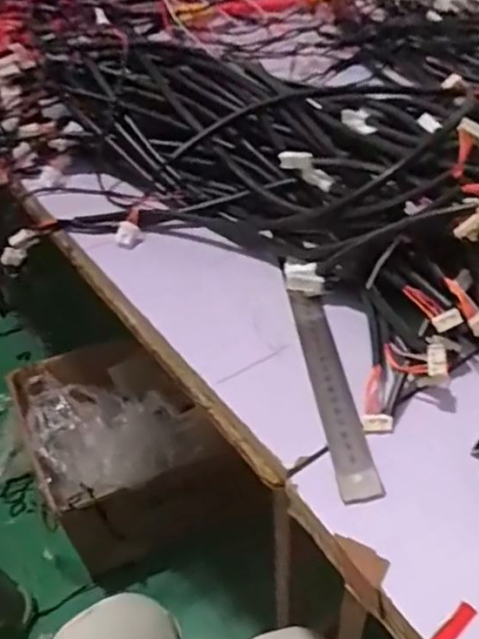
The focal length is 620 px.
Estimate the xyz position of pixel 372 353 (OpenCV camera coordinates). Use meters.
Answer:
(0.095, 0.025, 0.431)

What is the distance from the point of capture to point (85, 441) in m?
1.099

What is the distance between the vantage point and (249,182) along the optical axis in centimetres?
56.5

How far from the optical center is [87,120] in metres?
0.612

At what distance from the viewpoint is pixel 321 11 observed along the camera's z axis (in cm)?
85.5

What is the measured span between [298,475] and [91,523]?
680 millimetres

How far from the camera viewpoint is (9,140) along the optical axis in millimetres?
619

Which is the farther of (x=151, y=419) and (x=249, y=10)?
(x=151, y=419)

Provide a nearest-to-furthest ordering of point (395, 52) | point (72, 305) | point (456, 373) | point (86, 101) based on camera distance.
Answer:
point (456, 373) → point (86, 101) → point (395, 52) → point (72, 305)

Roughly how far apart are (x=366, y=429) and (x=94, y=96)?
398mm

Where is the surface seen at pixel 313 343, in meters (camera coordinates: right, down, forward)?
(0.057, 0.020, 0.463)

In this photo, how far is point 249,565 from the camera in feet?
3.601

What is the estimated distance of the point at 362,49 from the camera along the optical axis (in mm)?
786

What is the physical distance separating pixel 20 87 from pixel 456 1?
1.798ft

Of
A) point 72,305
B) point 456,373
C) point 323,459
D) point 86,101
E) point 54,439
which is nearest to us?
point 323,459

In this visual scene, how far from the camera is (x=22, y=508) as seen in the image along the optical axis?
1211 millimetres

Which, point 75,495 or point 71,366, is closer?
point 75,495

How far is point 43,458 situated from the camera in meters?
1.033

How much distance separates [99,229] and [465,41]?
539mm

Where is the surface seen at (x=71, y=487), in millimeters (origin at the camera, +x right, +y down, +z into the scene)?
(-258, 270, 997)

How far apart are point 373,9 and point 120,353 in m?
0.648

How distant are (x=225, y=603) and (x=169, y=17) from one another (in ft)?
3.047

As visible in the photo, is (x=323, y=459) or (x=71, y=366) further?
(x=71, y=366)
